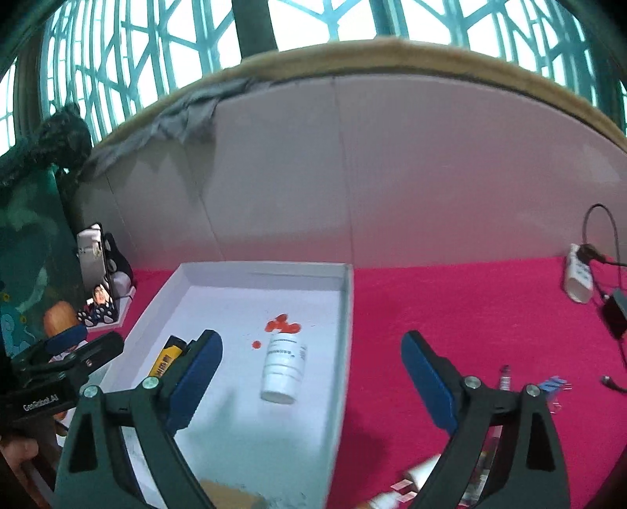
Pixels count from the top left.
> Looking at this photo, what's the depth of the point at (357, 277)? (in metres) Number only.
0.297
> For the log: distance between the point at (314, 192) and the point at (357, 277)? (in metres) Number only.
0.117
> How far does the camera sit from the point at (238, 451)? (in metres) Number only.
0.146
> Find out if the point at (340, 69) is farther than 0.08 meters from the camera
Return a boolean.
True
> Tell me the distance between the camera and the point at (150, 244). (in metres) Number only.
0.337
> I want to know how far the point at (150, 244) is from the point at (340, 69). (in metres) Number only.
0.376
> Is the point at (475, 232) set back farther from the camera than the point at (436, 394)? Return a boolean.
True
